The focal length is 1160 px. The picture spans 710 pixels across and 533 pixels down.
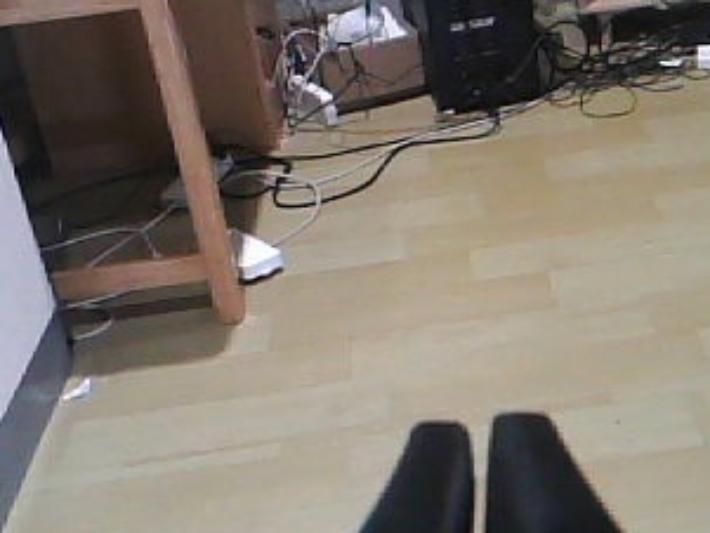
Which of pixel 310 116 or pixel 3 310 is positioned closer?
pixel 3 310

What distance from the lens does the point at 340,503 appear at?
1.591 meters

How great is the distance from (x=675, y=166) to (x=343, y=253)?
0.710 m

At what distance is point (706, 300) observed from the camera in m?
1.866

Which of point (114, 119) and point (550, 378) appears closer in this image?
point (550, 378)

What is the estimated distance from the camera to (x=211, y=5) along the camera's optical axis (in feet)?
8.503

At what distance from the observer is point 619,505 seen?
1.459 metres

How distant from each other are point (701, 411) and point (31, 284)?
3.410 feet

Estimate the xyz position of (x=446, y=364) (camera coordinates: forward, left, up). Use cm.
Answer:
(184.0, -14.6, -15.4)

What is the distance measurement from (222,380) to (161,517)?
1.053 feet

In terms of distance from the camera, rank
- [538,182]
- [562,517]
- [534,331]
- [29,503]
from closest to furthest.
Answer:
[562,517]
[29,503]
[534,331]
[538,182]

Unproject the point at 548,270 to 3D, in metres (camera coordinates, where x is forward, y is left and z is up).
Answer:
(2.045, -0.343, -0.007)

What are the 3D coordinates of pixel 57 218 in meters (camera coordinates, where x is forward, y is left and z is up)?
(2.580, 0.628, 0.106)

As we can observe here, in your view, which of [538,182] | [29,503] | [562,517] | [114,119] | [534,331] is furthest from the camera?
[114,119]

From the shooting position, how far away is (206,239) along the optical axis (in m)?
1.993

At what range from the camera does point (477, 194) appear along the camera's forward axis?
2378 mm

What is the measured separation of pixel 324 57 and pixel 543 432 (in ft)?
9.179

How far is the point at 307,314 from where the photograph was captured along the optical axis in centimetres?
205.6

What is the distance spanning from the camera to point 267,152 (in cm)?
275.4

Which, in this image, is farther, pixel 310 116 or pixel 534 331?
pixel 310 116

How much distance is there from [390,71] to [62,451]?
1392 mm

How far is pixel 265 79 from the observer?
2.737 meters

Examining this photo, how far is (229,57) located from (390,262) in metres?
0.749
